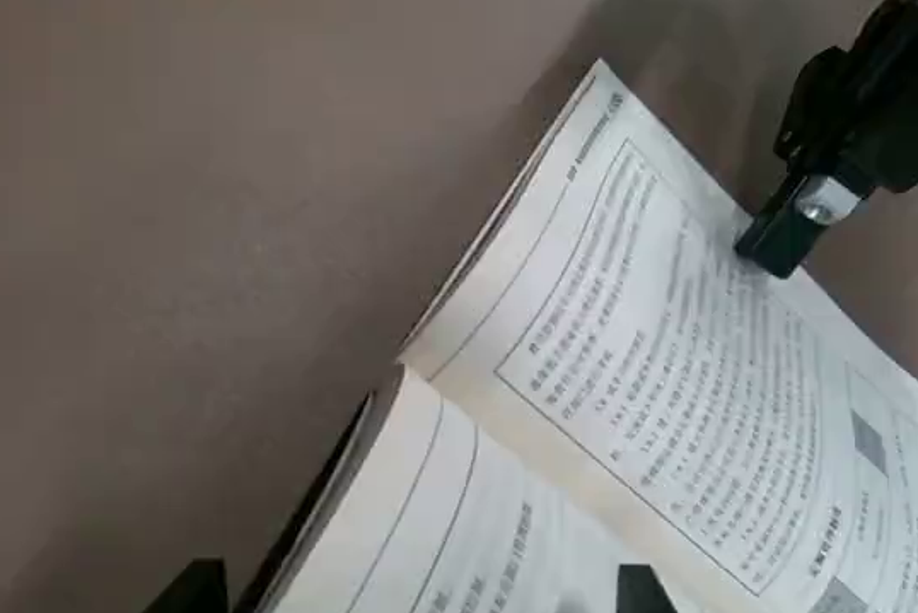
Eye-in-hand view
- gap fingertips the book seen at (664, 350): 0.11 meters
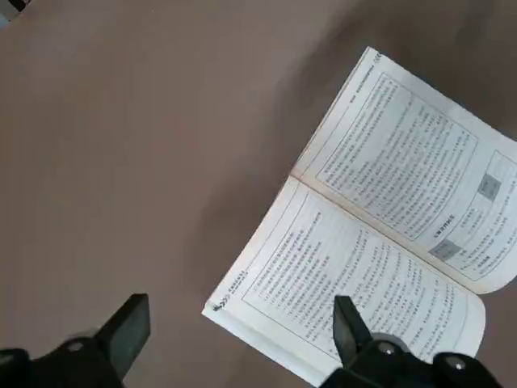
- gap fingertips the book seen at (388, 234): 0.21 meters
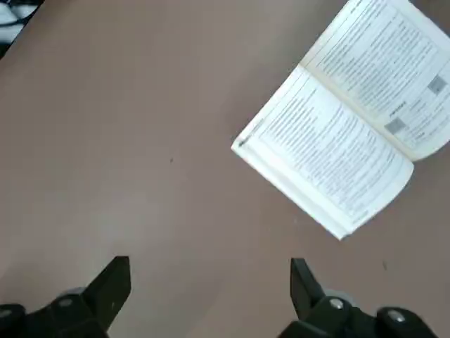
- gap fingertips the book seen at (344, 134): 0.32 meters
